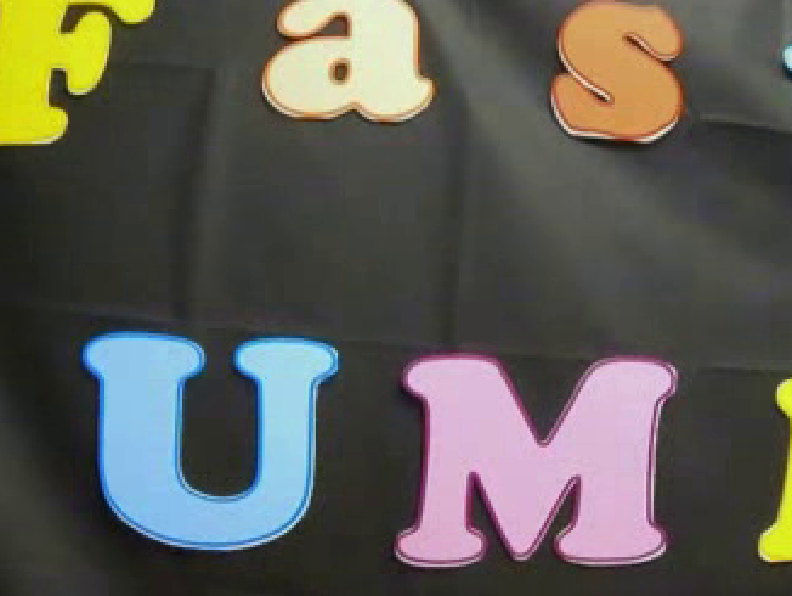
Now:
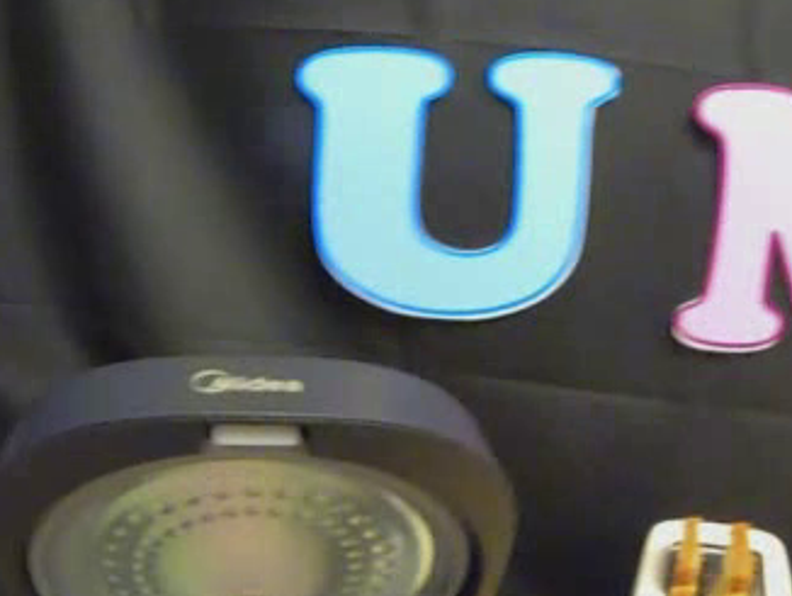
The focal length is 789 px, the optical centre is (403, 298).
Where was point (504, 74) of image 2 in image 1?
[246, 356]
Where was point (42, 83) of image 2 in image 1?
out of view
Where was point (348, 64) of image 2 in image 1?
[122, 346]
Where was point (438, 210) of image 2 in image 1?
[196, 466]
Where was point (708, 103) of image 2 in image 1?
[413, 373]
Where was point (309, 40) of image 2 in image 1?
[92, 323]
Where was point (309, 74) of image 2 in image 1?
[92, 353]
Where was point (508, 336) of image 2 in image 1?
[260, 561]
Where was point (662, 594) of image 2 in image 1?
out of view
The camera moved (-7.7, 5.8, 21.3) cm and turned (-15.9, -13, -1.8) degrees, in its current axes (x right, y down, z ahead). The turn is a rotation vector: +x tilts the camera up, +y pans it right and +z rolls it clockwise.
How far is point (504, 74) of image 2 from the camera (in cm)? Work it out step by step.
In image 1: (246, 356)
Lens distortion: too large to triangulate
Estimated depth ≈ 76.9 cm
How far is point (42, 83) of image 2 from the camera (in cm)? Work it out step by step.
In image 1: out of view, so can't triangulate
Estimated depth ≈ 85.1 cm
